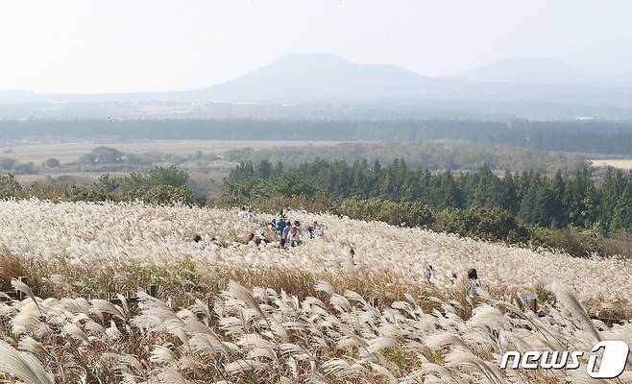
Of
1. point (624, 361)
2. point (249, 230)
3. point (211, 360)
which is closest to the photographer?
point (624, 361)

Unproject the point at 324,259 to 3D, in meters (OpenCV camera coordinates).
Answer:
(0.13, 1.12, 11.27)

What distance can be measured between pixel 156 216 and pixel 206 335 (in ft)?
57.9

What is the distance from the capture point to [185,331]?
20.5 feet

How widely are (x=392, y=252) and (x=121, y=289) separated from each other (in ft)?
24.4

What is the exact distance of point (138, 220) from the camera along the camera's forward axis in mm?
19484

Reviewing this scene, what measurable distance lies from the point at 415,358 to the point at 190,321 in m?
2.32

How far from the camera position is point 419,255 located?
1393 cm

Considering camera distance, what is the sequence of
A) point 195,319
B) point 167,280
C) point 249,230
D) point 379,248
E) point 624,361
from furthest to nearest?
1. point 249,230
2. point 379,248
3. point 167,280
4. point 195,319
5. point 624,361

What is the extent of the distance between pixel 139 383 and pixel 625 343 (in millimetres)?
3356

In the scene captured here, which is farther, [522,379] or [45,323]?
[45,323]

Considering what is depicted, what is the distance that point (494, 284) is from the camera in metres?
11.7

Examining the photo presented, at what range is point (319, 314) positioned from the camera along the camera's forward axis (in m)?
6.91

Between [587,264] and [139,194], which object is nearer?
[587,264]

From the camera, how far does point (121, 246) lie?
10.7m

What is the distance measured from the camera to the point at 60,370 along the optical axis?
217 inches

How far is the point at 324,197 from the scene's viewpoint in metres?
59.5

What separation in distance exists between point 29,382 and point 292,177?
2698 inches

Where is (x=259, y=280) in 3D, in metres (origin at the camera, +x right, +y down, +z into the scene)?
(-0.75, 1.19, 9.14)

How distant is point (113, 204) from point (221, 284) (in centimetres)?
1817

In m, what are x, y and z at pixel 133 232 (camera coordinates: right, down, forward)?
(-4.12, 0.92, 15.39)

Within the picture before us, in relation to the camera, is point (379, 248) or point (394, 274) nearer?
point (394, 274)

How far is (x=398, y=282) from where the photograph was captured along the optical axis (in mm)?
9797
